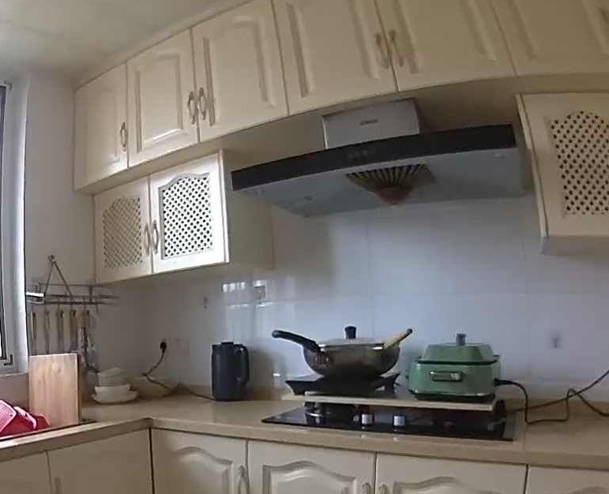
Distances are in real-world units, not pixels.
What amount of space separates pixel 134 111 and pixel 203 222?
667mm

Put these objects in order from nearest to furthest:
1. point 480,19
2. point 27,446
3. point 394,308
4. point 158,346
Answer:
point 27,446
point 480,19
point 394,308
point 158,346

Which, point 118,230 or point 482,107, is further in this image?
point 118,230

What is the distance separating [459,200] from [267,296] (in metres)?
0.95

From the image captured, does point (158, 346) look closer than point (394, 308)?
No

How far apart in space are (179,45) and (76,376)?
5.015 feet

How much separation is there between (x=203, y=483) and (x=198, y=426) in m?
0.21

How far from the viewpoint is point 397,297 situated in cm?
200.9

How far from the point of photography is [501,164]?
1.54m

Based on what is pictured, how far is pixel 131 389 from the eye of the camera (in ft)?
6.93

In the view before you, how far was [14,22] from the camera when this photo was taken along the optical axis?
72.82 inches

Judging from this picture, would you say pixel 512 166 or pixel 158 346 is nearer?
pixel 512 166

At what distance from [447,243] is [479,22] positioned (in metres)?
0.86

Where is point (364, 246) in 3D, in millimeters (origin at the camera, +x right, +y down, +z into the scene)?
(248, -8, 2113)

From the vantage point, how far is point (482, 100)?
1.63 m

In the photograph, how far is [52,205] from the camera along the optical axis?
2.22m

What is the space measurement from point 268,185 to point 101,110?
45.30 inches

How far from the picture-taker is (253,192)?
6.112 ft

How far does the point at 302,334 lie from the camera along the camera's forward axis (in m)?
2.17

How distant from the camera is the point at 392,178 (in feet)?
5.68

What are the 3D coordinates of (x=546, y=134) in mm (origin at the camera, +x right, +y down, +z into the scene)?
(798, -413, 1511)

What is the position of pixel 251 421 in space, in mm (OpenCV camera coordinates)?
(-167, 570, 1591)

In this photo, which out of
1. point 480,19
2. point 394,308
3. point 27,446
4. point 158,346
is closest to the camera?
point 27,446
